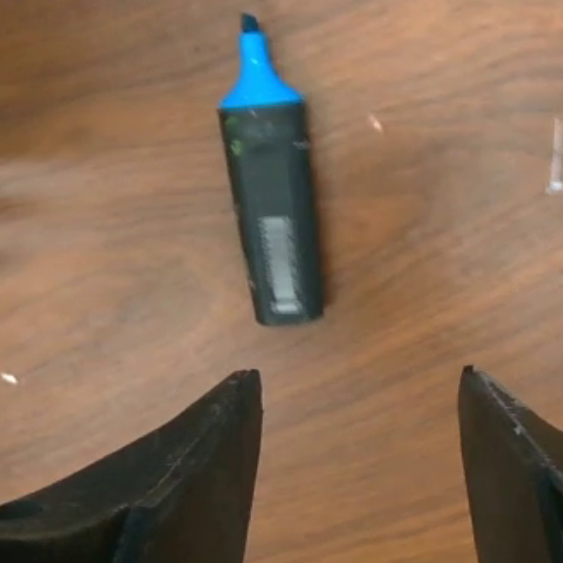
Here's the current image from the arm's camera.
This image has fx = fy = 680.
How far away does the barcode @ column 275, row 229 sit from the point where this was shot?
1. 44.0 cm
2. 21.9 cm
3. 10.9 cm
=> 2
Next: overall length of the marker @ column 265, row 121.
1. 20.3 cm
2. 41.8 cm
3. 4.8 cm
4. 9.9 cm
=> 4
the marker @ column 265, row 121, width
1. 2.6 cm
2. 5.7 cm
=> 1
